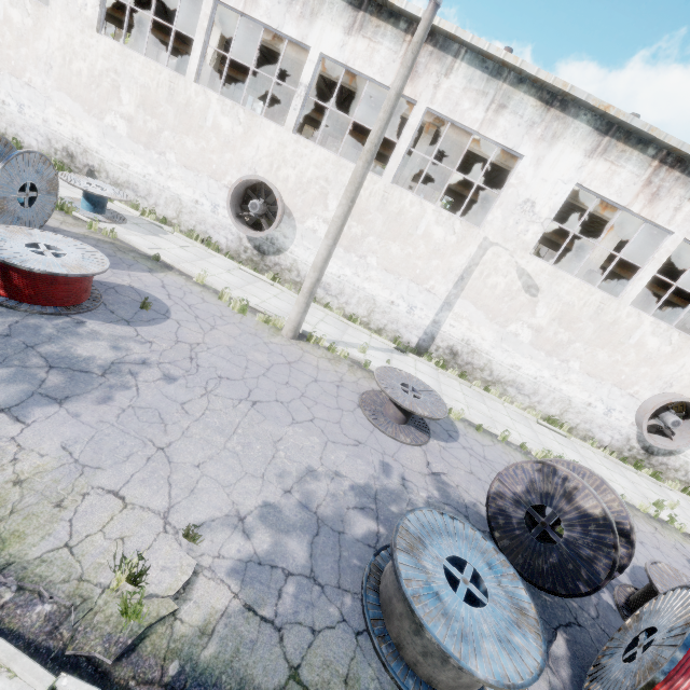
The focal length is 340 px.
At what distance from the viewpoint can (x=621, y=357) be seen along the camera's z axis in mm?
13242

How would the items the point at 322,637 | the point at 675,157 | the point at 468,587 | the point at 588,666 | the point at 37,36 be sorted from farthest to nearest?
the point at 37,36, the point at 675,157, the point at 588,666, the point at 468,587, the point at 322,637

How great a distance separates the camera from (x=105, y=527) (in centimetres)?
389

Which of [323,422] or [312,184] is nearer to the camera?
[323,422]

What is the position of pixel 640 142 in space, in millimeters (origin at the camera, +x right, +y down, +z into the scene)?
(9523, -6505, 11102)

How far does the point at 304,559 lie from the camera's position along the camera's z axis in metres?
4.61

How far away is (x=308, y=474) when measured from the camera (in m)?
5.96

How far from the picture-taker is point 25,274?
20.4 feet

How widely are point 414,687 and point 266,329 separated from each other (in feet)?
27.2

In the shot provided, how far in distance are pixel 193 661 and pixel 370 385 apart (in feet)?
24.2

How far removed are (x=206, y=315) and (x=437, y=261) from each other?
865 cm

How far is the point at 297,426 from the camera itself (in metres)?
6.95

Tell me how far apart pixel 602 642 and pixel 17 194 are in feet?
48.0

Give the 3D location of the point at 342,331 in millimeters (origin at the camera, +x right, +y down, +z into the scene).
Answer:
(-101, -507, 12984)

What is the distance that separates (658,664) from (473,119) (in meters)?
13.7

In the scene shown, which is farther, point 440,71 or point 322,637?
point 440,71

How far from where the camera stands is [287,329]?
33.7ft

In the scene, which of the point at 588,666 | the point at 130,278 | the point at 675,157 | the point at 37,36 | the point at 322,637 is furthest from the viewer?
the point at 37,36

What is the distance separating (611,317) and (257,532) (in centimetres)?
1428

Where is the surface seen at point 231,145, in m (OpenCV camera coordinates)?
(-4.36, -7.67, 13.23)

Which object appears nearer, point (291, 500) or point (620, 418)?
point (291, 500)

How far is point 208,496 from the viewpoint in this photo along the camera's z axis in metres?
4.78

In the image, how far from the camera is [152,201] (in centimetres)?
1445
